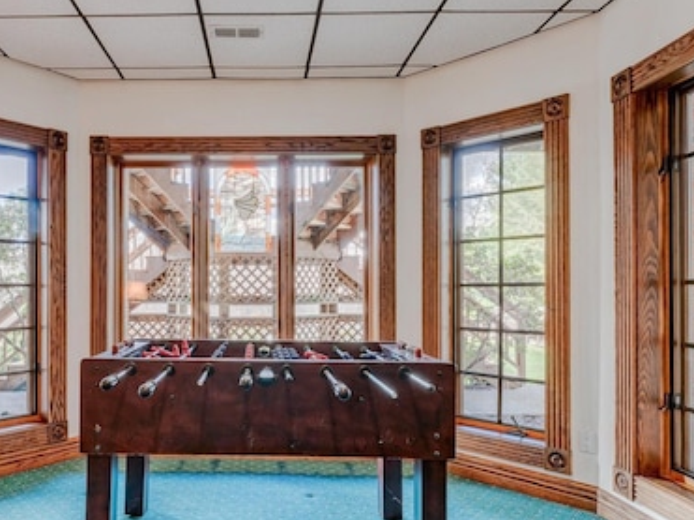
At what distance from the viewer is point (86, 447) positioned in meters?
1.79

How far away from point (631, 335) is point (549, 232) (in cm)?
68

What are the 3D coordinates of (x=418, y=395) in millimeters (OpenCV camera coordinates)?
(246, 502, 1983)

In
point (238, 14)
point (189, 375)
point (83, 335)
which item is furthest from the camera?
point (83, 335)

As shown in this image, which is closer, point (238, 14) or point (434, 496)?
point (434, 496)

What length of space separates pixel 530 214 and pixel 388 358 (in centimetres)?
136

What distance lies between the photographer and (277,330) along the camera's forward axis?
356 cm

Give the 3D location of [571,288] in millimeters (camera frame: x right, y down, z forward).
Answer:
(1142, 168, 3039)

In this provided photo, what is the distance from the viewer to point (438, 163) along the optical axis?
11.5ft

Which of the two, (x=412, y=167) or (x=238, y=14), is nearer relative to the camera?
(x=238, y=14)

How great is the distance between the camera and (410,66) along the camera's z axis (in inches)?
137

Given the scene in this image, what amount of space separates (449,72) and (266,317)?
6.36ft

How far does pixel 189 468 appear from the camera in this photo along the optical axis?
307 centimetres

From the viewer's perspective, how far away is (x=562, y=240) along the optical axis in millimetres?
3081

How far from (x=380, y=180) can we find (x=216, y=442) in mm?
2219

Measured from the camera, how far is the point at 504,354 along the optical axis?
3278 mm

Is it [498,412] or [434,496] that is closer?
[434,496]

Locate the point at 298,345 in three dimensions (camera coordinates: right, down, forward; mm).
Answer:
(-268, 454, 2761)

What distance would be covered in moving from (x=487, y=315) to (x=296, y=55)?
1.92 metres

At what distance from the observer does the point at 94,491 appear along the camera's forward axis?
182 cm

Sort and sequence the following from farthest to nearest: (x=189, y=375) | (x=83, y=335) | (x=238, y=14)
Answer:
(x=83, y=335), (x=238, y=14), (x=189, y=375)

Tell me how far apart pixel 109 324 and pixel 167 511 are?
53.5 inches

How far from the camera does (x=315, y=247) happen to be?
3973mm
